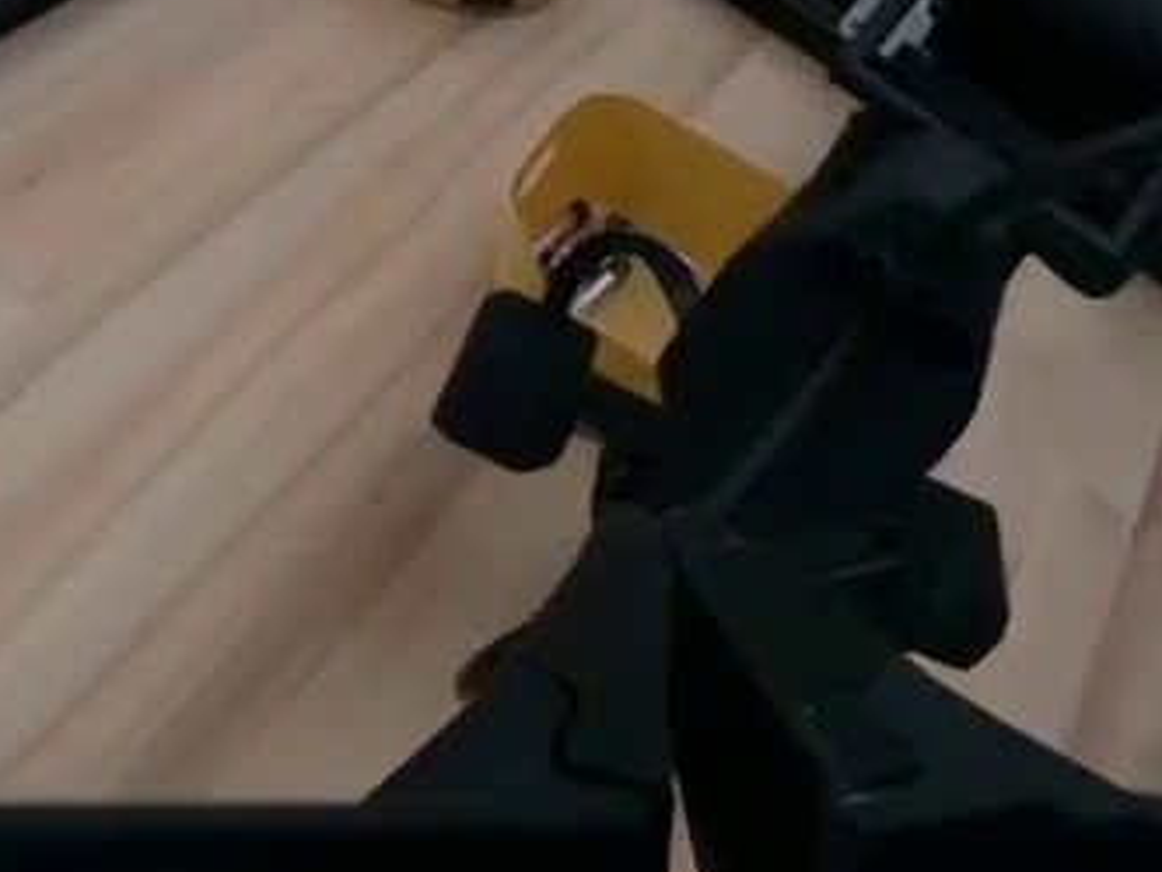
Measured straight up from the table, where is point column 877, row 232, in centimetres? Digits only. 21
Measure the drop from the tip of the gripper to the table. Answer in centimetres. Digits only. 28
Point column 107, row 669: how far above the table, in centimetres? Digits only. 0
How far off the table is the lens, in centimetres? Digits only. 37
